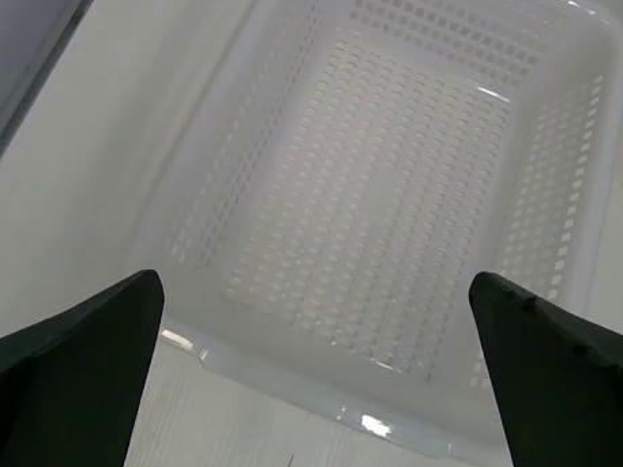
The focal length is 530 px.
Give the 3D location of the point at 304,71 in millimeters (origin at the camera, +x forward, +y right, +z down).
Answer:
(451, -6, -139)

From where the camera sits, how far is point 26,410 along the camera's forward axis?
0.084m

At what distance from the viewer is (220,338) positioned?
0.303 meters

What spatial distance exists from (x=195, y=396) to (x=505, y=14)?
37.6 centimetres

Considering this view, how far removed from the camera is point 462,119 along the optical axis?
18.30 inches

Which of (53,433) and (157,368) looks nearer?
(53,433)

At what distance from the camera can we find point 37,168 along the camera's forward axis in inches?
16.19

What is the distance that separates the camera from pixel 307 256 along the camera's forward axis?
1.353 ft

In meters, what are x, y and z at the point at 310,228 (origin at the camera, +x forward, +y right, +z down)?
(0.419, -0.001, -0.004)

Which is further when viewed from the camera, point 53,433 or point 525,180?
point 525,180

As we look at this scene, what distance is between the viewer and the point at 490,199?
44.5 centimetres

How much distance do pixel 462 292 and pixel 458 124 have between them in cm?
14.9

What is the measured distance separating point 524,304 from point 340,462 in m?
0.301

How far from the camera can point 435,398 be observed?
384mm

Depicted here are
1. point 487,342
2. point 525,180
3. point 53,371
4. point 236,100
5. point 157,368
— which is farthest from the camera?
point 525,180

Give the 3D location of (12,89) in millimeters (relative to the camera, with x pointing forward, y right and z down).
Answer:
(453, -254, -123)

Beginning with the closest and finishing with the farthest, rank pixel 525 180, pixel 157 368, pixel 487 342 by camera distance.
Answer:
pixel 487 342, pixel 157 368, pixel 525 180

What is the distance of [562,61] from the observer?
1.390ft

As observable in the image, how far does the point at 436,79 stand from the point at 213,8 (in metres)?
0.210

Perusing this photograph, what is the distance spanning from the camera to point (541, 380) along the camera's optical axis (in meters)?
0.104

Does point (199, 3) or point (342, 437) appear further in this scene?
point (199, 3)

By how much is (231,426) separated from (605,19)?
41.0 centimetres

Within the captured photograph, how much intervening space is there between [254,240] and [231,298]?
0.048 m
